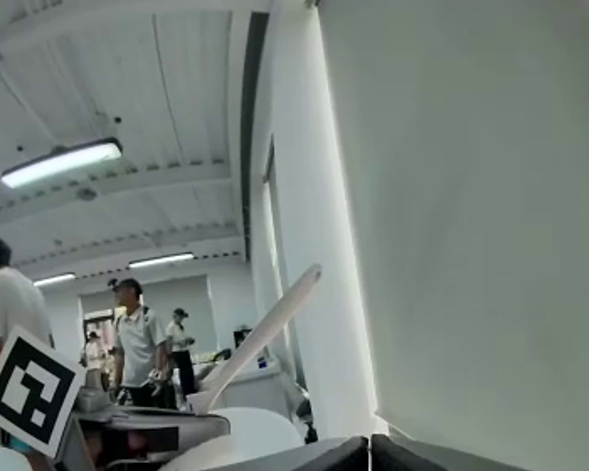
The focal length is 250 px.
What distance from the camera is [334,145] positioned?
904 millimetres

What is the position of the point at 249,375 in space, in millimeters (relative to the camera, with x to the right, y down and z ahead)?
(-346, 928, 1596)

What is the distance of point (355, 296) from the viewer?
75.3 centimetres

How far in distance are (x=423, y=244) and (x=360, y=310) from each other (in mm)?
358

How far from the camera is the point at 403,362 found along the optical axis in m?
0.516

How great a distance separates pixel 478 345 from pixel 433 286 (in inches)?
5.68

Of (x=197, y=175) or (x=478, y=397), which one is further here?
(x=197, y=175)

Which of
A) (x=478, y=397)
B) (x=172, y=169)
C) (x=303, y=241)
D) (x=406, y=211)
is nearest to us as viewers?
(x=478, y=397)

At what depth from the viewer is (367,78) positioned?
2.228 feet

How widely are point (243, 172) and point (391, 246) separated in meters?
2.710

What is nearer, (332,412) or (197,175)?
(332,412)

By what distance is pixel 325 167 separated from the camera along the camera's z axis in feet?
2.902

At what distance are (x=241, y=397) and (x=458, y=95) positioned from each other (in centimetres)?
194.5

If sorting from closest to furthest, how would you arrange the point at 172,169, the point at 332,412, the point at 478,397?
the point at 478,397
the point at 332,412
the point at 172,169

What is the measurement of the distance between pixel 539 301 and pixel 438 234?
0.219 metres

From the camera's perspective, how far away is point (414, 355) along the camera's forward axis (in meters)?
0.471

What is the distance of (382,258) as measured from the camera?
2.012 feet

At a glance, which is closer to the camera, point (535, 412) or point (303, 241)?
point (535, 412)

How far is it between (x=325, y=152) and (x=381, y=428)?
962 millimetres

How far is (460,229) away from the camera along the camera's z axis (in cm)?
36.3

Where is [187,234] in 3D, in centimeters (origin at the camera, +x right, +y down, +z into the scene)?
(-182.3, -6.2, 450.1)

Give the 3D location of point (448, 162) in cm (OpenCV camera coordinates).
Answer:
(25.1, -13.9, 39.1)

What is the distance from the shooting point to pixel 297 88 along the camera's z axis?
3.307 feet
